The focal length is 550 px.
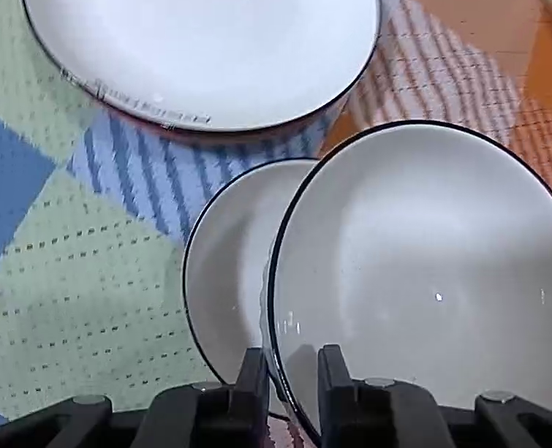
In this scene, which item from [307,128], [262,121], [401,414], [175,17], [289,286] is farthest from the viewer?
[307,128]

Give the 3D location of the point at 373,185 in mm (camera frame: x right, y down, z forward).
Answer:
(33, -13, 184)

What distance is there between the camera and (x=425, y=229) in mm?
190

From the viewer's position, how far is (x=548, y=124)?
38.9 centimetres

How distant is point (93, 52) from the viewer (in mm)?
263

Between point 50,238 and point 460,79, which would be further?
point 460,79

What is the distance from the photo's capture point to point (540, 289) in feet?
0.574

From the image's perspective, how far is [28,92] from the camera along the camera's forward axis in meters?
0.276

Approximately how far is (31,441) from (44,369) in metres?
0.186

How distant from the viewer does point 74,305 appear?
0.261 metres

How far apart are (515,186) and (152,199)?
184 mm

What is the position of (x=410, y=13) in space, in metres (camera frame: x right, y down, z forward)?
(0.097, -0.154, 0.370)

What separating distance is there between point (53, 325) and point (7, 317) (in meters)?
0.025

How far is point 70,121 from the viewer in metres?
0.281

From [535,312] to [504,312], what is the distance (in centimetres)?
1.2

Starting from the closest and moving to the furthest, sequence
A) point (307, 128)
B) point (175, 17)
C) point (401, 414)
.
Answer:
point (401, 414), point (175, 17), point (307, 128)

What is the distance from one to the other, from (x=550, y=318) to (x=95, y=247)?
21.4 centimetres

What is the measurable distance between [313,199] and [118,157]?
0.150 metres

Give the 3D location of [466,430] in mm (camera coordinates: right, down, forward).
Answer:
(36, 39, 93)

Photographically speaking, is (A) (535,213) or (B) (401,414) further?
(A) (535,213)

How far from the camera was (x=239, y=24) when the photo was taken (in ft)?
0.985

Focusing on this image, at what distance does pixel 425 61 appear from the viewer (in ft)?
1.192

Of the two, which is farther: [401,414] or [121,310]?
[121,310]
